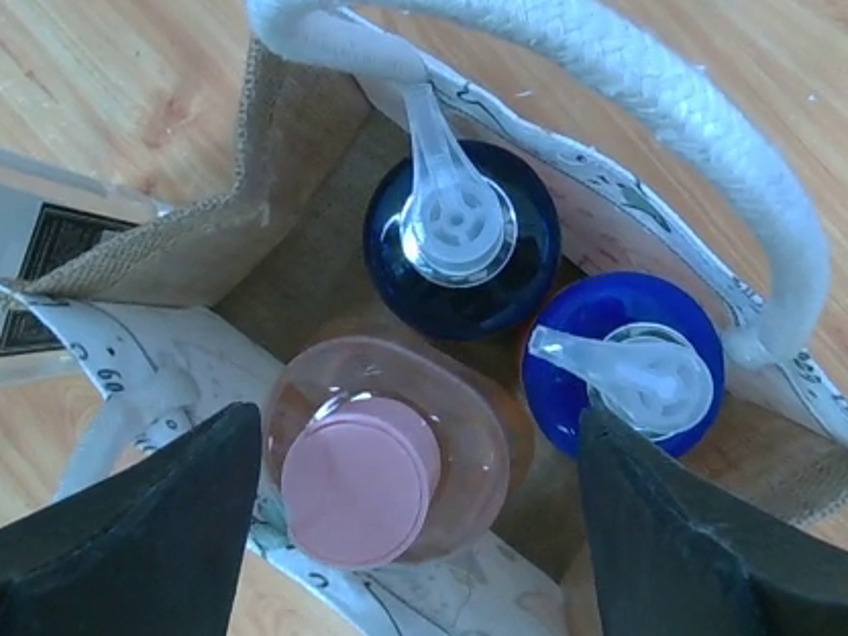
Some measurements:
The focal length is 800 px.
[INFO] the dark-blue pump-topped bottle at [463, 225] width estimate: 53 mm
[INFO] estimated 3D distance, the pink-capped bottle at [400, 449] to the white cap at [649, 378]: 57 mm
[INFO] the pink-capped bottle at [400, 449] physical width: 62 mm
